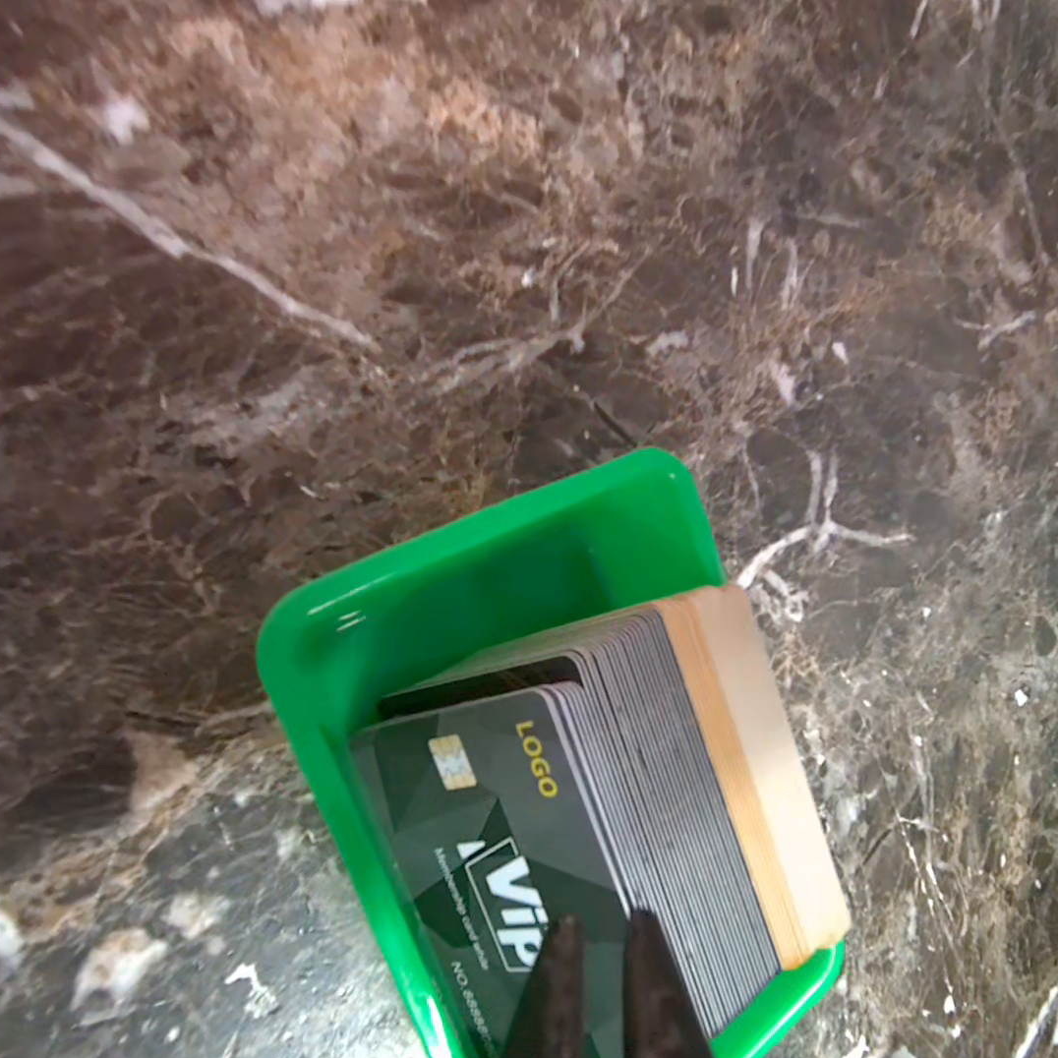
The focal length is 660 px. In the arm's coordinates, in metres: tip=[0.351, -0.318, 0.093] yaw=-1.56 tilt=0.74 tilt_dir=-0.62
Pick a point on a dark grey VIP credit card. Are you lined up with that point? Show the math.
Dark grey VIP credit card: at (476, 768)
Spot straight below the gripper: (475, 854)
Error right in the picture: about -0.002 m
Error up in the picture: about 0.018 m
Picture right, in the arm's axes = (cos(yaw), sin(yaw)) = (cos(-1.56), sin(-1.56)) = (0.011, -1.000)
Picture up, in the arm's axes = (-sin(yaw), cos(yaw)) = (1.000, 0.011)
Move = error right * picture right + error up * picture up = -0.002 * (0.011, -1.000) + 0.018 * (1.000, 0.011) = (0.018, 0.002) m
Target = tip + move = (0.351, -0.318) + (0.018, 0.002) = (0.369, -0.316) m
Distance to move = sqrt(0.018^2 + 0.002^2) = 0.018 m
Lined up (within 0.02 m)? 0.018 < 0.02, so yes
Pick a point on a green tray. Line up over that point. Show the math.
Green tray: at (372, 641)
Spot straight below the gripper: (475, 854)
Error right in the picture: about -0.019 m
Error up in the picture: about 0.042 m
Picture right, in the arm's axes = (cos(yaw), sin(yaw)) = (cos(-1.56), sin(-1.56)) = (0.011, -1.000)
Picture up, in the arm's axes = (-sin(yaw), cos(yaw)) = (1.000, 0.011)
Move = error right * picture right + error up * picture up = -0.019 * (0.011, -1.000) + 0.042 * (1.000, 0.011) = (0.042, 0.019) m
Target = tip + move = (0.351, -0.318) + (0.042, 0.019) = (0.393, -0.299) m
Distance to move = sqrt(0.042^2 + 0.019^2) = 0.046 m
Lined up already (within 0.02 m)? 0.046 >= 0.02, so no
